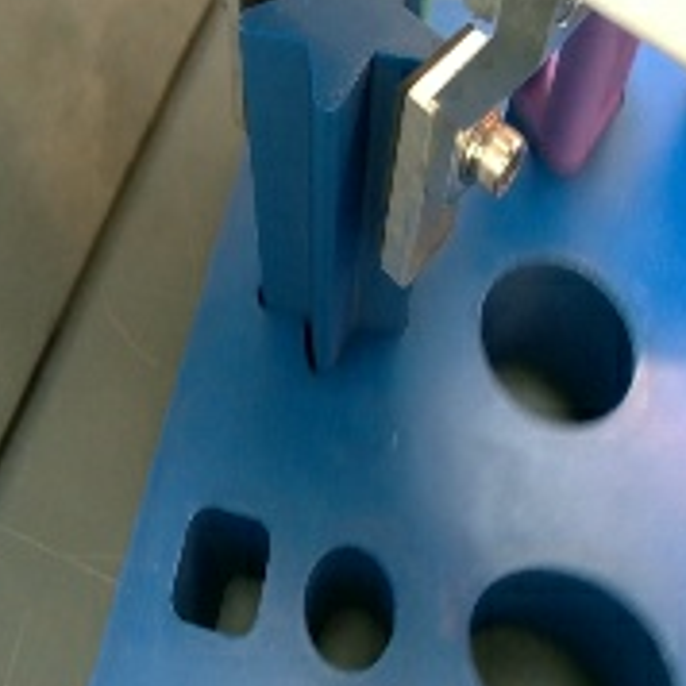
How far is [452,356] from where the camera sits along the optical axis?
0.590 feet

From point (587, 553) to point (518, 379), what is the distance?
0.237 ft

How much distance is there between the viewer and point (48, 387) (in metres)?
0.23

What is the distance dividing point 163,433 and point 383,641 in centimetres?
8.2

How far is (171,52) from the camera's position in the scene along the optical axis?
29.8 centimetres

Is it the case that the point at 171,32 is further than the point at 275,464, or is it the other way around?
the point at 171,32

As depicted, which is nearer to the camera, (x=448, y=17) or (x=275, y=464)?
(x=275, y=464)

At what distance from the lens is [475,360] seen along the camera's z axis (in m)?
0.18

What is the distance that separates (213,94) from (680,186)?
0.683 ft

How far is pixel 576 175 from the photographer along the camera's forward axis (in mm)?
206

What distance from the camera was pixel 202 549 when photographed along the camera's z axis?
0.574 feet

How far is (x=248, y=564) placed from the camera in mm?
193

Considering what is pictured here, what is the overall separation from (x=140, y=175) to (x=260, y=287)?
0.12m

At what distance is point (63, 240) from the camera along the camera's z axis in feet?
0.81

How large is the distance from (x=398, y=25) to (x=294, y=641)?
11.1 cm

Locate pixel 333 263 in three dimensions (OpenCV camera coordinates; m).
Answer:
(-0.002, -0.015, 0.148)

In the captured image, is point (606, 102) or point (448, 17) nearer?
point (606, 102)

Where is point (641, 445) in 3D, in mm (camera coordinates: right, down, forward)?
(79, 20, 168)

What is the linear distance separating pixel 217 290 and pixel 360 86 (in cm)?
8.5

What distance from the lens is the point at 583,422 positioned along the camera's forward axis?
0.705 feet

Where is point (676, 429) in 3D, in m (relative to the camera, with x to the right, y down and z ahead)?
(0.089, 0.017, 0.170)

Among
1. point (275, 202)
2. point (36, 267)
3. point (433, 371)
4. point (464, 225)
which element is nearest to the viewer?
point (275, 202)

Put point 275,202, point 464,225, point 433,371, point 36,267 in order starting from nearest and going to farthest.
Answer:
point 275,202 → point 433,371 → point 464,225 → point 36,267
